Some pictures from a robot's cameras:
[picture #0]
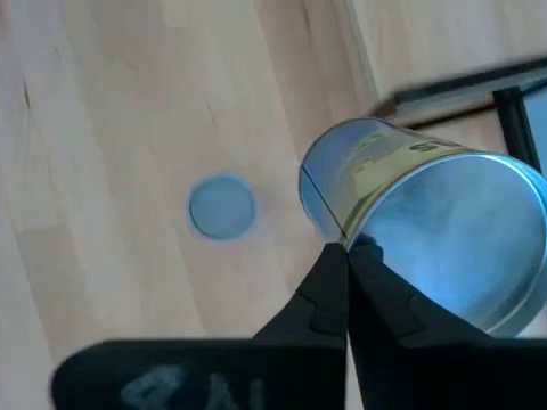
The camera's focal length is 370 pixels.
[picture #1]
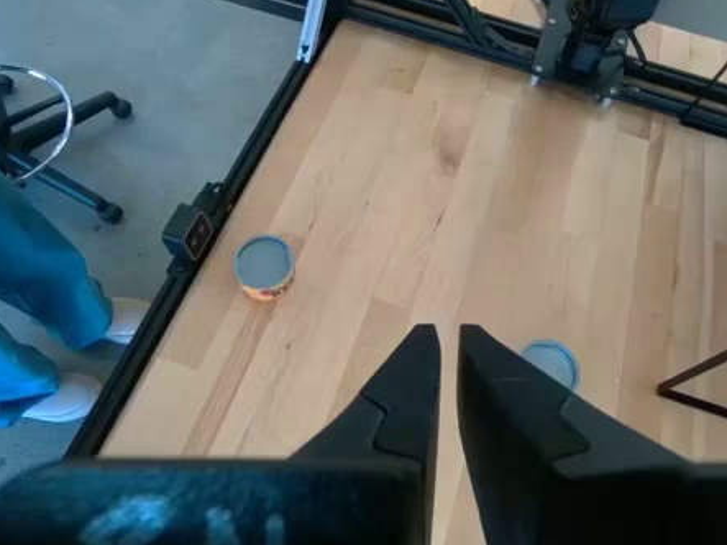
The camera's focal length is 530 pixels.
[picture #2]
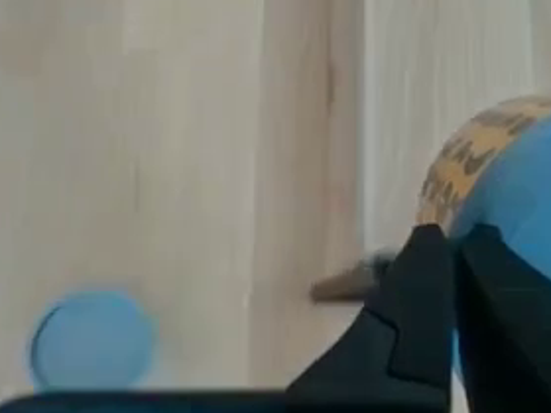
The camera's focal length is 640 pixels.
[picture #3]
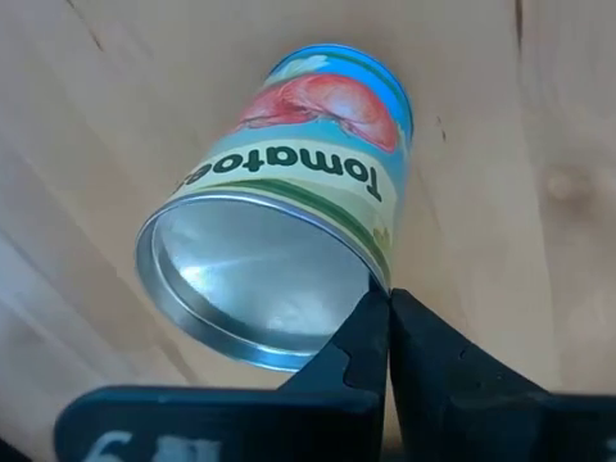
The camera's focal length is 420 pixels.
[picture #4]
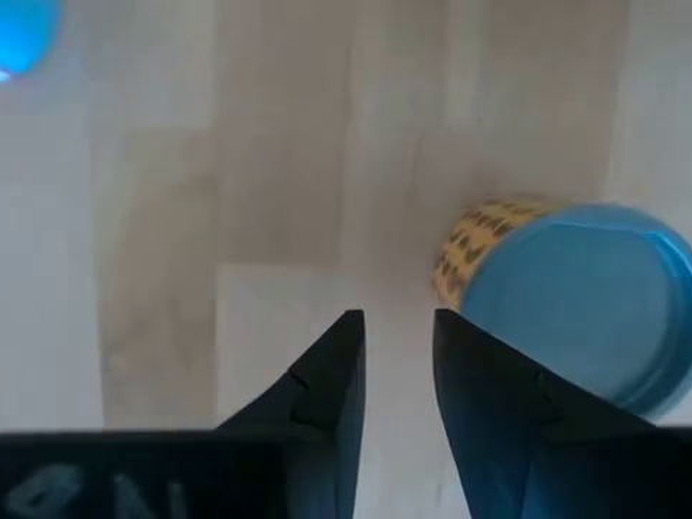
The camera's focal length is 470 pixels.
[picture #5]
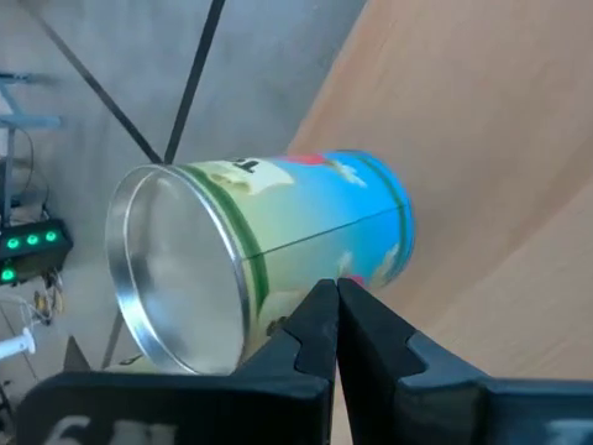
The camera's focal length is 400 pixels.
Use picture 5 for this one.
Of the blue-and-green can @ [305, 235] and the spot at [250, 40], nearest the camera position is the blue-and-green can @ [305, 235].
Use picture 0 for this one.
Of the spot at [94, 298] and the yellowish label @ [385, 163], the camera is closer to the yellowish label @ [385, 163].
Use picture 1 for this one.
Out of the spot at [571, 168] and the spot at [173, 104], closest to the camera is the spot at [571, 168].
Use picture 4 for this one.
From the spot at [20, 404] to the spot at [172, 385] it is 6.7 centimetres.
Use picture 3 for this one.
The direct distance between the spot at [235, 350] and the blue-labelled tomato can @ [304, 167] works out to 6.3 centimetres.
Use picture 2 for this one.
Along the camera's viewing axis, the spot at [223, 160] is 43.3 centimetres out.
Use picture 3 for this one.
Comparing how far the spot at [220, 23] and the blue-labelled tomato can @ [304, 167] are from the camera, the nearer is the blue-labelled tomato can @ [304, 167].
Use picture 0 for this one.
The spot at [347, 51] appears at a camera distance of 39.5 centimetres.
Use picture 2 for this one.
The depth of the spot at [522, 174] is 11.2 centimetres.
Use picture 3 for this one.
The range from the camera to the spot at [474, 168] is 18.6 centimetres.
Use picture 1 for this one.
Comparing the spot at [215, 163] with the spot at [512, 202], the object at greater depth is the spot at [215, 163].
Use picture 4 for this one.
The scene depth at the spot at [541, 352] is 11.9 centimetres.
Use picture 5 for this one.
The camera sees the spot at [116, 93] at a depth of 210.8 centimetres.
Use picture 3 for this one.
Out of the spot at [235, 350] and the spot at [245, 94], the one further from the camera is the spot at [245, 94].
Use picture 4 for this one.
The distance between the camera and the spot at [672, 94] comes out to 15.4 centimetres.
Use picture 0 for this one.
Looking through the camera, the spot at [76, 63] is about 37.4 centimetres away.
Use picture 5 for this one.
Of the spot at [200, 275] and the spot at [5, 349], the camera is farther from the spot at [5, 349].
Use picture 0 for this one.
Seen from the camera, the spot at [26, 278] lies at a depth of 36.6 centimetres.
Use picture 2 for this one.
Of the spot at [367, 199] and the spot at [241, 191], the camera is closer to the spot at [367, 199].
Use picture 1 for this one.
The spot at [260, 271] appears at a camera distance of 56.9 centimetres.
